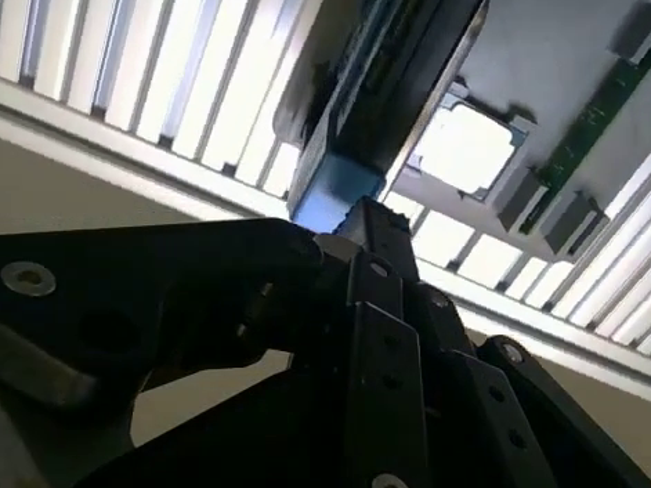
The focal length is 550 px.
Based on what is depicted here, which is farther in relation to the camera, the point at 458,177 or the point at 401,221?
the point at 458,177

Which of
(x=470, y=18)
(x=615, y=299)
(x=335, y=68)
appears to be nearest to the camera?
(x=470, y=18)

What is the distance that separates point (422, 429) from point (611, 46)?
28.4cm

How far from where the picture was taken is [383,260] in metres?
0.12

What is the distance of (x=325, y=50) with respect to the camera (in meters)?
0.30

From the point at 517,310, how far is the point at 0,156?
3.757 ft

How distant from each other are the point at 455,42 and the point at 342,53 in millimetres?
153

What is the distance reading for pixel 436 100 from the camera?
0.16m

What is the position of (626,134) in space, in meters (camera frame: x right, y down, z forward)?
(0.175, -0.064, 0.308)

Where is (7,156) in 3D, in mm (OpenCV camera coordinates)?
(-656, -179, 1163)

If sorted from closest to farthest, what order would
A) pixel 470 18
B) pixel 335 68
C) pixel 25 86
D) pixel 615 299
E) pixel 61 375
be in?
pixel 61 375 < pixel 470 18 < pixel 335 68 < pixel 25 86 < pixel 615 299

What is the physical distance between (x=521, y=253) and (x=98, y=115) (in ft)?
0.92

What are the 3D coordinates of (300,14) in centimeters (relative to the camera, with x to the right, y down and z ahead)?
(-1.3, -12.1, 29.3)

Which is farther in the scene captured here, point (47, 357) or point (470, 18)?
point (470, 18)

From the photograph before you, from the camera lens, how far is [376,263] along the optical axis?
0.12 metres

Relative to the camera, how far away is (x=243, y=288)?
0.10 m

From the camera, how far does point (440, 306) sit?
11.7cm

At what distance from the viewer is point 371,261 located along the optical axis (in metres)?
0.12

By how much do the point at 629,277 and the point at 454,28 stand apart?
0.29 metres

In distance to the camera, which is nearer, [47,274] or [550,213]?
[47,274]

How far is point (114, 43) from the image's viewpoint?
0.31m

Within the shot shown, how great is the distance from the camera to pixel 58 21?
301mm

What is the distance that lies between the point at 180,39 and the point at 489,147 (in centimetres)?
18.0
